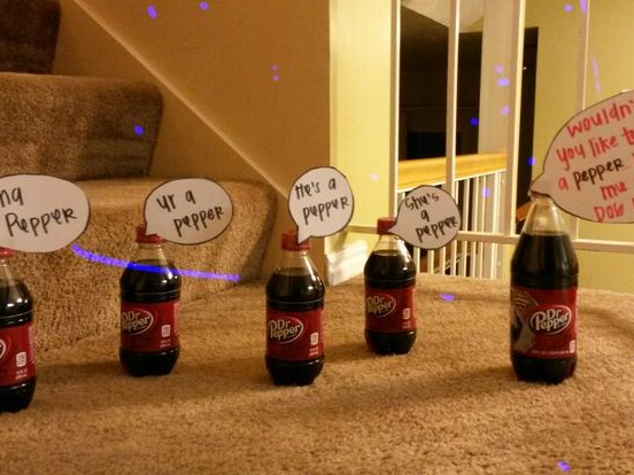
How far does the dr pepper bottle seen at (544, 296) lie from the point of view of this shot? about 982mm
Report the depth value at pixel (41, 243). about 917mm
Note to self: check how much farther pixel (333, 6) is from the camera than pixel (106, 269). about 301mm
How big is the depth gap between the paper speech bubble cutout seen at (627, 158) and pixel (7, 379)? about 162mm
What's the straight distance from the paper speech bubble cutout seen at (627, 158) over to the dr pepper bottle seen at (544, 296)? about 208mm
Length of the straight line joining pixel (333, 6) and pixel (106, 269)? about 600mm
Can you estimate how far pixel (41, 243) is from pixel (7, 379)? about 144mm
